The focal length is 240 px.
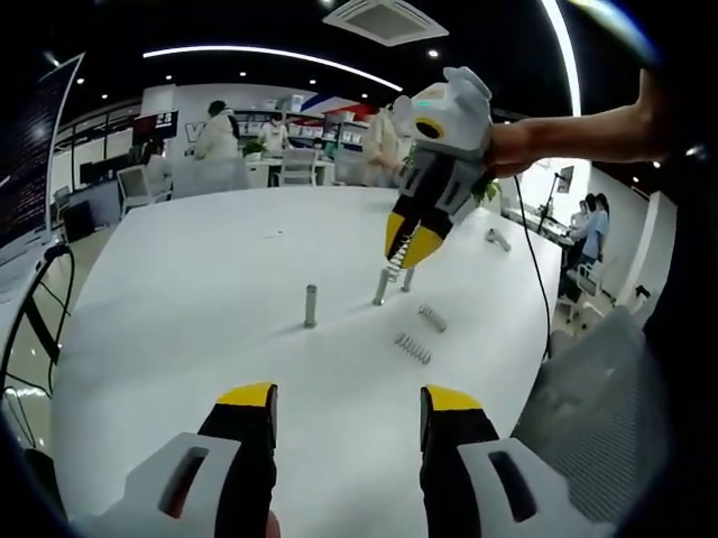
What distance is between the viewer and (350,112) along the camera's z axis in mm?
4881

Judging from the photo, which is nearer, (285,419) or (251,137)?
(285,419)

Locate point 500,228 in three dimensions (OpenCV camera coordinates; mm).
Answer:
(874, -302, 1180)

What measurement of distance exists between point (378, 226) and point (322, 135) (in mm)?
5003

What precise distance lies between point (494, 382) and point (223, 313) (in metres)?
0.371

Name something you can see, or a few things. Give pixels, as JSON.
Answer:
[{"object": "held spring", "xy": [395, 261]}]

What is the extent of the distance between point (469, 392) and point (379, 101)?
6.952 meters

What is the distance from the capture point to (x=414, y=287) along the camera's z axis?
1.387 feet

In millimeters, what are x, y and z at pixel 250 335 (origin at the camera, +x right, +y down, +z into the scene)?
(-124, 69, 265)

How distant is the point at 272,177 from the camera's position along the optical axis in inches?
112.26

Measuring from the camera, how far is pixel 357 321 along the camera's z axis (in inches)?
12.67

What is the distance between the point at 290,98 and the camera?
424.3 centimetres

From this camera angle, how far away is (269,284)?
1.192 feet

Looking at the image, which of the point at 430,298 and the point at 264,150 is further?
the point at 264,150

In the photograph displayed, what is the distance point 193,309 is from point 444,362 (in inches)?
13.63

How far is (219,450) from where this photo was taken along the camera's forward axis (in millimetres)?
48

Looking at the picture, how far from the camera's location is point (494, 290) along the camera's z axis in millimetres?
462

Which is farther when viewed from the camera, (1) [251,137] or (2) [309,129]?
(2) [309,129]
